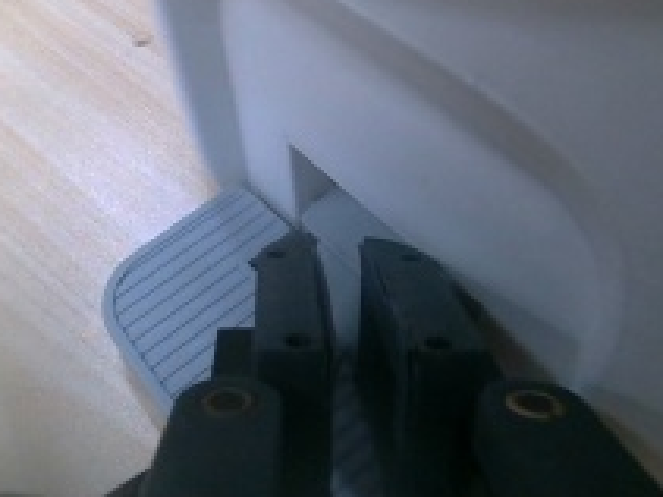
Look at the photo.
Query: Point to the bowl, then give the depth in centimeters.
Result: This image doesn't seem to have a bowl in it.
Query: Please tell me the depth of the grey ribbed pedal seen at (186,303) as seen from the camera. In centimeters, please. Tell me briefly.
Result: Depth: 10.7 centimeters.
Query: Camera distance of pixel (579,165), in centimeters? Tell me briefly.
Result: Roughly 7.9 centimeters.
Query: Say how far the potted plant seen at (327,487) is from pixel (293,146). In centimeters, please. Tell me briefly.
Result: I don't see a potted plant.
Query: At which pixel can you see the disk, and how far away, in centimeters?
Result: I'd need a view that shows the disk, and this one doesn't.
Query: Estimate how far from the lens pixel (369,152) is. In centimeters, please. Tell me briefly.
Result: I'd estimate 8.8 centimeters.
